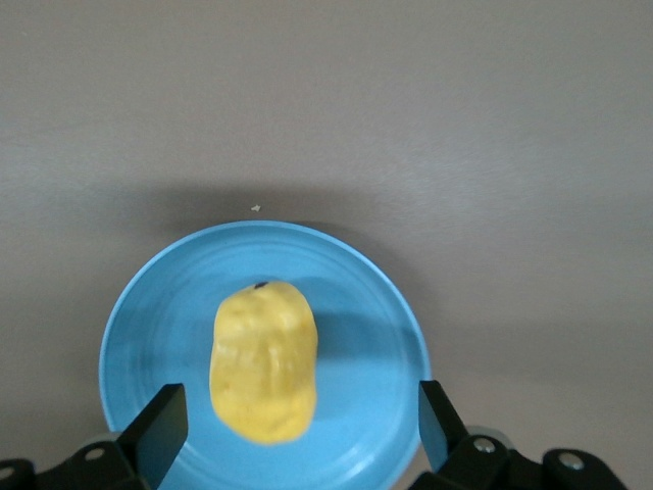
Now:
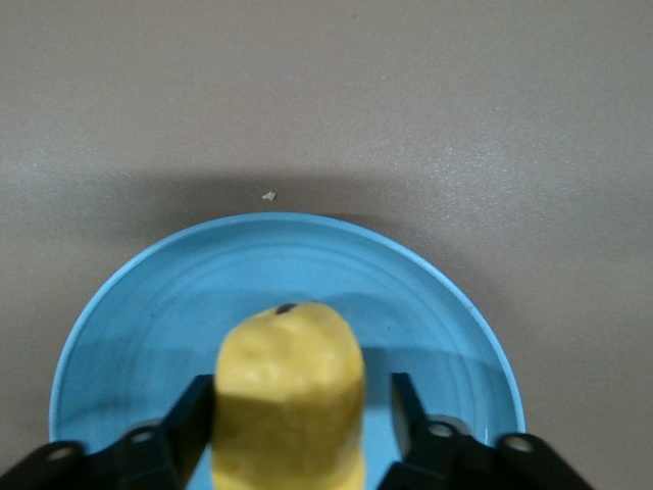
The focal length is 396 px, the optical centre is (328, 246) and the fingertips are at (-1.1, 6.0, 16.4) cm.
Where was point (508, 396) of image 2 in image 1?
[418, 348]
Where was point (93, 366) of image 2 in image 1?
[129, 329]
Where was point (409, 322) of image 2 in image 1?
[353, 297]
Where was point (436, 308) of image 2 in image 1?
[371, 287]
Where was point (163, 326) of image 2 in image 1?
[179, 300]
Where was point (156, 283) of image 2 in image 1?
[175, 270]
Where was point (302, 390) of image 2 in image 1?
[270, 335]
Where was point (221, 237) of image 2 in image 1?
[222, 237]
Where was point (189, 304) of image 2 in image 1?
[197, 285]
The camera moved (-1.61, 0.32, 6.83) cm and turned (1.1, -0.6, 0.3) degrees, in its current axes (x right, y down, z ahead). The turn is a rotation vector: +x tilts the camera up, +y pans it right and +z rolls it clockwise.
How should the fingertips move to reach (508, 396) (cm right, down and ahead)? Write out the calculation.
In image 1: (418, 348)
Lens distortion: small
Without the rotation = (418, 348) rotated by (-1.1, 0.6, -0.3) degrees = (423, 356)
Parallax in x = 423 - 508 = -85 px
Pixels from centre = 423 - 328 = 95 px
Depth = (focal length * move right - pixels from centre * move ahead) / parallax = (396 * (-1.61) - 95 * 6.83) / (-85) = (-637.56 - 648.85) / (-85) = -1286.41 / (-85) = 15.1 cm
Right of the camera = (x - centre x) * depth / focal length = (508 - 328) * 15.1 / 396 = 6.9 cm
Down from the camera = (y - centre y) * depth / focal length = (396 - 246) * 15.1 / 396 = 5.7 cm
Offset = (right, down, depth) - fingertips = (6.9, 5.7, 15.1) - (-1.1, 6.0, 16.4) = (8.0, -0.3, -1.3) cm
Would closing now pinch that exact spot? no
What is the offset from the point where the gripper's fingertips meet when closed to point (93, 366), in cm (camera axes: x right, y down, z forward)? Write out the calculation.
In image 1: (129, 329)
Lens distortion: small
Without the rotation = (129, 329) rotated by (-1.1, 0.6, -0.3) degrees = (134, 338)
Parallax in x = 134 - 93 = 41 px
Pixels from centre = 134 - 328 = -194 px
Depth = (focal length * move right - pixels from centre * move ahead) / parallax = (396 * (-1.61) - (-194) * 6.83) / 41 = (-637.56 - (-1325.02)) / 41 = 687.46 / 41 = 16.8 cm
Right of the camera ~ -10.1 cm
Down from the camera ~ 5.2 cm
Offset = (right, down, depth) - fingertips = (-10.1, 5.2, 16.8) - (-1.1, 6.0, 16.4) = (-9.0, -0.8, 0.4) cm
Would closing now pinch that exact spot? no
